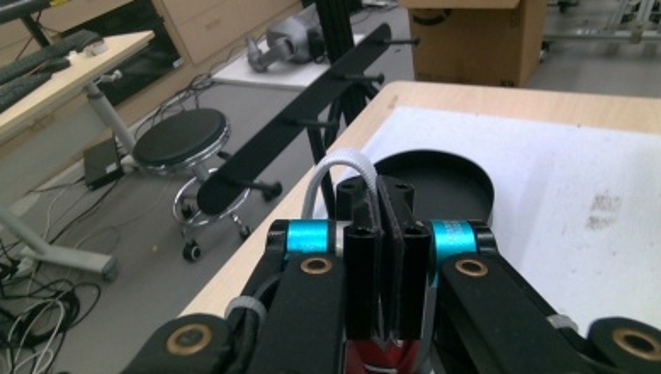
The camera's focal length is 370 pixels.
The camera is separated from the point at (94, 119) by 66in.
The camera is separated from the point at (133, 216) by 65in.
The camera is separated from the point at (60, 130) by 61in.
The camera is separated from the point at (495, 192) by 16in.
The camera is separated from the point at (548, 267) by 13in.
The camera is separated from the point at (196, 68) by 106in.
